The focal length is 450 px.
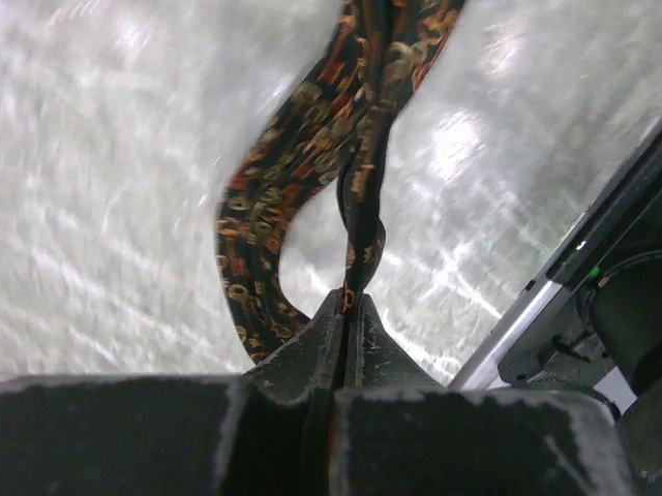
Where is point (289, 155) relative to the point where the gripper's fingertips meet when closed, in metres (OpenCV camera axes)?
(-0.028, -0.064, 0.073)

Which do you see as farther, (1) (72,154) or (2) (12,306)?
(2) (12,306)

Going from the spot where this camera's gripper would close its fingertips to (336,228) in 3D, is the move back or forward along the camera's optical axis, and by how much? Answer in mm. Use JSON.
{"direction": "forward", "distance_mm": 98}

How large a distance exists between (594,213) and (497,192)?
59 mm

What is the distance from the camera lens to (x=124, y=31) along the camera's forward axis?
198 mm

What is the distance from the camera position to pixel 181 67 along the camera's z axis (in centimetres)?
20.5

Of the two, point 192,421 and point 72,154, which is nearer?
point 192,421

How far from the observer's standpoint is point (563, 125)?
0.206m

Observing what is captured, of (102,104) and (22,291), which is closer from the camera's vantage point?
(102,104)

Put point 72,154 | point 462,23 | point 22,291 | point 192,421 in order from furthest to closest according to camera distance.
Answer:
point 22,291 → point 72,154 → point 462,23 → point 192,421

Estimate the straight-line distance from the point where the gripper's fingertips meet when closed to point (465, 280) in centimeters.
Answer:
13.4

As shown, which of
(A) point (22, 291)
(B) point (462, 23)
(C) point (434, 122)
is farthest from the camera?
(A) point (22, 291)

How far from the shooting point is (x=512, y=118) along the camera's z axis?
206mm

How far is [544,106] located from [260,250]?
0.163m

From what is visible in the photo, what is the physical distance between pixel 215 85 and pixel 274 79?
0.027 m

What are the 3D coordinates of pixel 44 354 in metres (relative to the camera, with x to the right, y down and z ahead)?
(-0.191, 0.072, 0.316)

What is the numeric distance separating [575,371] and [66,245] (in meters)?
0.325

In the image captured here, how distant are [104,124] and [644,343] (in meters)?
0.277

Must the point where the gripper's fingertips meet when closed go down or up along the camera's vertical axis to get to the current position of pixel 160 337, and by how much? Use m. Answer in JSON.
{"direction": "down", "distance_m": 0.040}

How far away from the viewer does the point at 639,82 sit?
19.2 centimetres

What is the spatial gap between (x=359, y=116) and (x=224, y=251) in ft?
0.347

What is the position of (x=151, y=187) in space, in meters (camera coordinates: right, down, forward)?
(-0.092, -0.031, 0.239)

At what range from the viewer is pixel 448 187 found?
22.9 centimetres

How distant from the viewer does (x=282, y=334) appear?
27.2cm

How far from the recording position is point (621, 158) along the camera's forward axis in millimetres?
213

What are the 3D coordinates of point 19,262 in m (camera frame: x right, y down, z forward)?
(-0.178, 0.009, 0.272)

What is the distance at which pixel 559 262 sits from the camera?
25.0cm
